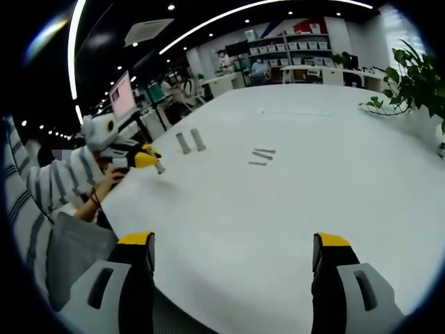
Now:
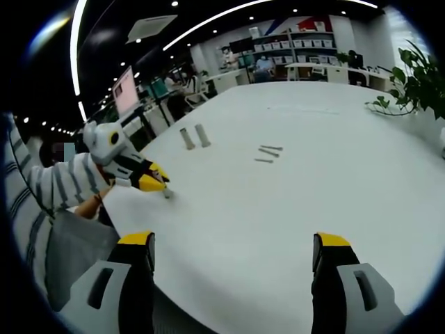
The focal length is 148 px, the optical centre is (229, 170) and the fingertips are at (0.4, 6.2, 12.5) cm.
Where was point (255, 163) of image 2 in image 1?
[249, 166]
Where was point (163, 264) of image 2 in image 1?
[162, 264]
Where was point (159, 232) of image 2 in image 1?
[158, 232]
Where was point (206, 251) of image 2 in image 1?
[204, 251]
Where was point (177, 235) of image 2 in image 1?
[175, 235]
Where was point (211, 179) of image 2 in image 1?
[207, 182]
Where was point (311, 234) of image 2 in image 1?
[310, 234]
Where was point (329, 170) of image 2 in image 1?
[322, 172]
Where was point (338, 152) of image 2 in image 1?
[332, 154]
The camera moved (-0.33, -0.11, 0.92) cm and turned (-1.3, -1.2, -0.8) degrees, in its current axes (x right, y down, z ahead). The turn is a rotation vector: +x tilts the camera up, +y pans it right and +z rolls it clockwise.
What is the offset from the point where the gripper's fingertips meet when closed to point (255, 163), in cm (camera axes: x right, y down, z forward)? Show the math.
Same point in image 1: (249, 166)
Lens distortion: small
With the camera's turn undone = (249, 166) rotated by (1.3, 1.2, 0.8) degrees = (252, 163)
Disparity in x = 252 - 255 = -3 px, too small to triangulate
Depth by eye: about 29.2 cm
Right of the camera = (x - centre x) * depth / focal length = (255 - 229) * 29.2 / 148 = 5.1 cm
Down from the camera = (y - centre y) * depth / focal length = (163 - 170) * 29.2 / 148 = -1.4 cm
From the fingertips = (right, down, depth) - fingertips = (5.1, -1.4, 29.2) - (0.4, 6.2, 12.5) = (4.7, -7.6, 16.7) cm
If I closed now, would that point be between the fingertips? no
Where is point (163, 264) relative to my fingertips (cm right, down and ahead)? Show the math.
Same point in image 1: (162, 264)
Lens distortion: too large to triangulate
Depth by eye: about 17.7 cm
Right of the camera: about -10.3 cm
Down from the camera: about 14.5 cm
From the fingertips = (right, down, depth) - fingertips = (-10.3, 14.5, 17.7) - (0.4, 6.2, 12.5) = (-10.7, 8.3, 5.2) cm
If I closed now, would that point be between the fingertips? no
